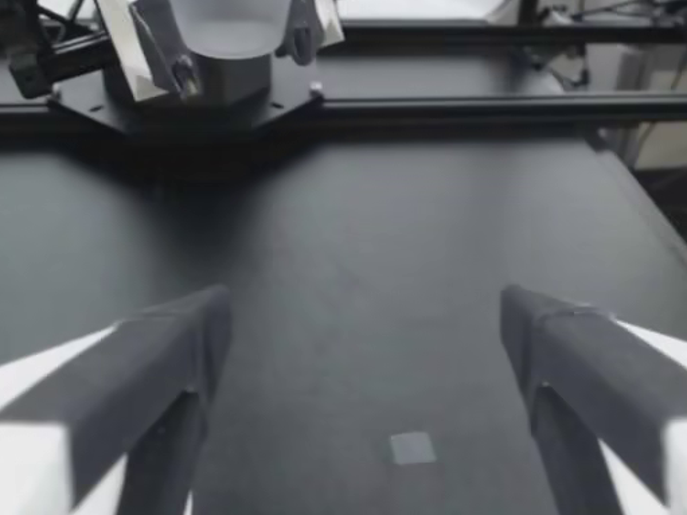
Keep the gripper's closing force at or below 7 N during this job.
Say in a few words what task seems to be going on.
Gripper reaching over a table
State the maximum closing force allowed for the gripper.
The maximum closing force allowed is 7 N.
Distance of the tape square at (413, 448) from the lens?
about 0.40 m
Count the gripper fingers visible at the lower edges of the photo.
There are two gripper fingers.
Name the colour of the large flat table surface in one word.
Black
